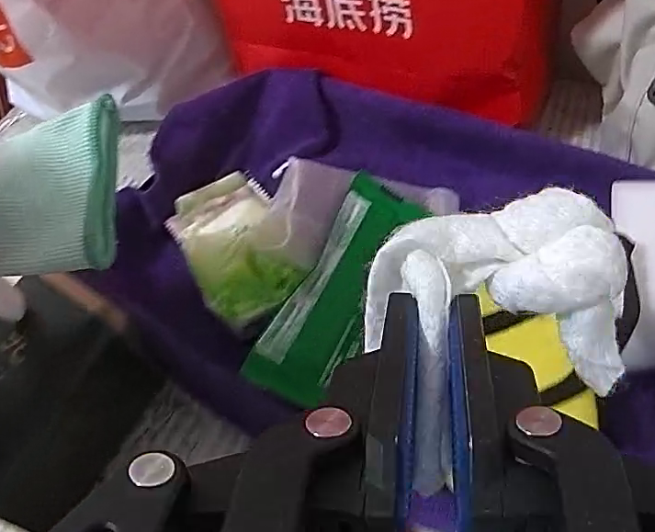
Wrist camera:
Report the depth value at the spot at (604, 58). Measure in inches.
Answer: 11.6
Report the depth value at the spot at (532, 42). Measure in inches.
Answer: 11.8
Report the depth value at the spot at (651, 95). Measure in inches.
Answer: 10.1
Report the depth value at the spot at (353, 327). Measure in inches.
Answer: 10.7
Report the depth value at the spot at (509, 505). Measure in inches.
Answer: 2.7
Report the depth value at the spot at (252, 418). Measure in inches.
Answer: 9.5
